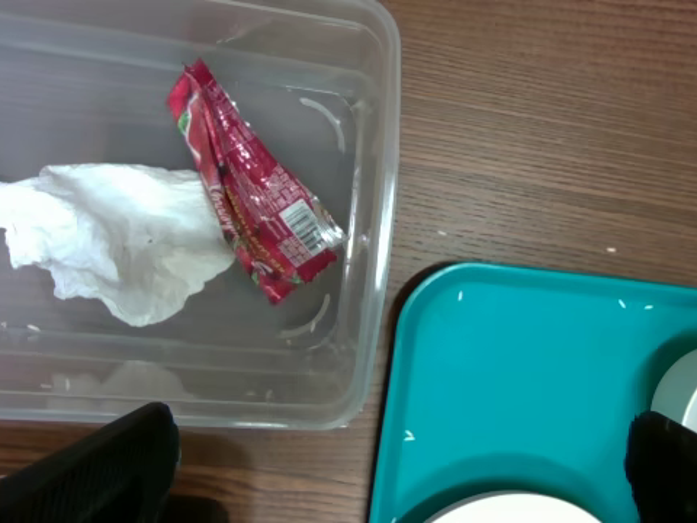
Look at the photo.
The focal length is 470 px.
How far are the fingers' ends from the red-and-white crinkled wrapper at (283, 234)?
0.203 meters
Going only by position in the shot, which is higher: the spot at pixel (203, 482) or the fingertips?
the fingertips
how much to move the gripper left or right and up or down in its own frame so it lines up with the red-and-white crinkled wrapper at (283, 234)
left 0.071 meters; down 0.036 meters
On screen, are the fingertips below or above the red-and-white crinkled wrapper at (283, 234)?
below
